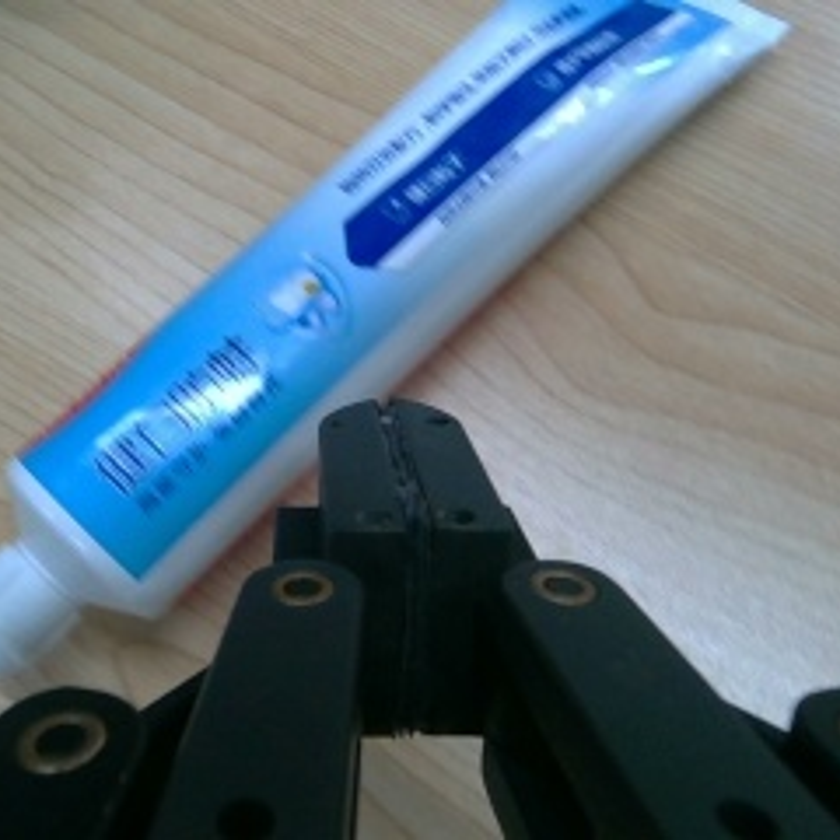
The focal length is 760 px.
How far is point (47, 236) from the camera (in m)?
0.184
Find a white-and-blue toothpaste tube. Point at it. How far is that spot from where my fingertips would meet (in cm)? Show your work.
Where the fingertips would meet: pixel (376, 478), depth ≈ 11.2 cm
White-and-blue toothpaste tube: pixel (568, 82), depth ≈ 15.3 cm
Forward = object depth - fingertip depth = 15.3 - 11.2 = 4.1 cm
Right of the fingertips ≈ 4.2 cm
Down from the fingertips ≈ -7.7 cm
Total distance = √(forward² + right² + down²) = √(4.1² + 4.2² + (-7.7)²) = 9.7 cm
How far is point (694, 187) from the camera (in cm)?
16.7
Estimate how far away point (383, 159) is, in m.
0.146
